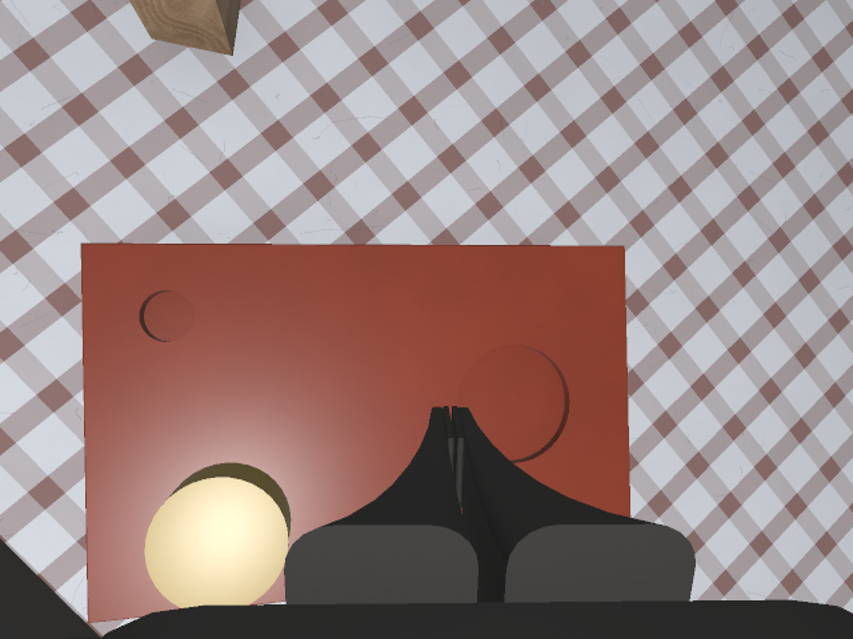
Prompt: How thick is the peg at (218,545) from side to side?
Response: 46mm

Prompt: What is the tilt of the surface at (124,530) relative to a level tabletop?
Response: 0°

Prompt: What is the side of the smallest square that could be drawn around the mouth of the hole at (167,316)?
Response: 19mm

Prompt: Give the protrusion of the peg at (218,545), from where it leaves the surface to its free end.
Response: 21mm

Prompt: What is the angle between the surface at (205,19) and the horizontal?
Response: 90°

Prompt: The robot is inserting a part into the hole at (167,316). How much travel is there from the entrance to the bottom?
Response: 6mm

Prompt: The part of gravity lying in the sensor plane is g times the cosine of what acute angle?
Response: 79°

